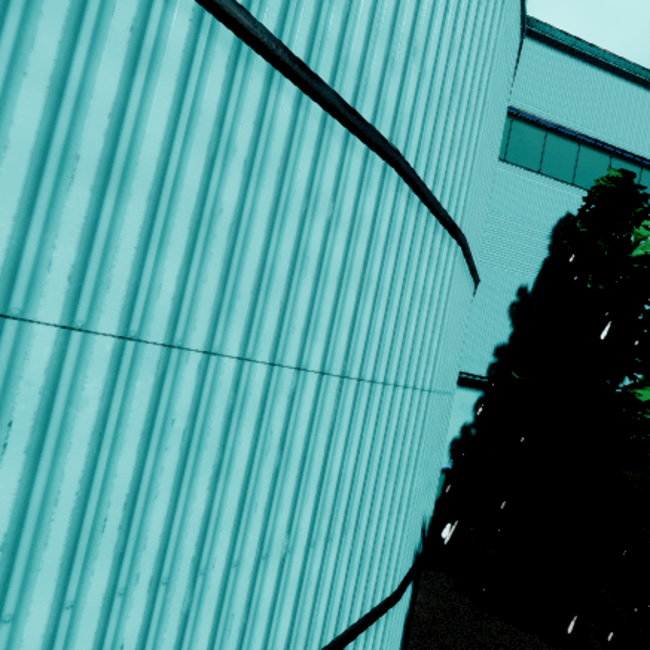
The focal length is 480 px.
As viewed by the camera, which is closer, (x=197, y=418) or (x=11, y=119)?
(x=11, y=119)

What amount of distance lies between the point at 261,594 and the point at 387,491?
4.37ft

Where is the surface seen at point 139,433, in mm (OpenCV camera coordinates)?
(-707, 417, 1856)

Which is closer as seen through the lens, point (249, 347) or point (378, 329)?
point (249, 347)

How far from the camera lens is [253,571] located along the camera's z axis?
93.3 inches

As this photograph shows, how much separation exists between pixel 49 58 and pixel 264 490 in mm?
1926

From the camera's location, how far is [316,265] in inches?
97.7

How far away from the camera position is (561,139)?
1354 centimetres

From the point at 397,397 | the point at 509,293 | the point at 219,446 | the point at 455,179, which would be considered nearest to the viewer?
the point at 219,446

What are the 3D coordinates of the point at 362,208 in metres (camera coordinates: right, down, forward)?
(0.22, -0.66, 2.72)

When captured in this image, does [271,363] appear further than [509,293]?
No

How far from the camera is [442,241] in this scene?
376 cm

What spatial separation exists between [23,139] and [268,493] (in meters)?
1.78

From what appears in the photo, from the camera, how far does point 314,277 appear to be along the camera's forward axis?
2484 mm

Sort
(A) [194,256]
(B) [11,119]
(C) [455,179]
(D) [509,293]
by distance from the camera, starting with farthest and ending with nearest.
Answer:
1. (D) [509,293]
2. (C) [455,179]
3. (A) [194,256]
4. (B) [11,119]

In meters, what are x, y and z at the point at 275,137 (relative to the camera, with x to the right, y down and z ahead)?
(-0.22, -0.85, 2.21)

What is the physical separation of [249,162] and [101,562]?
66.6 inches

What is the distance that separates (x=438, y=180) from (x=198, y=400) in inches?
96.7

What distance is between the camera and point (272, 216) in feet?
7.34

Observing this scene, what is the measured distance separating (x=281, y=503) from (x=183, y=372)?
0.95 meters

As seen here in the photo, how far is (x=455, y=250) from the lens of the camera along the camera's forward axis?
13.3 feet

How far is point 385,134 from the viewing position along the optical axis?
2813mm

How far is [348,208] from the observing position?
2.63 m
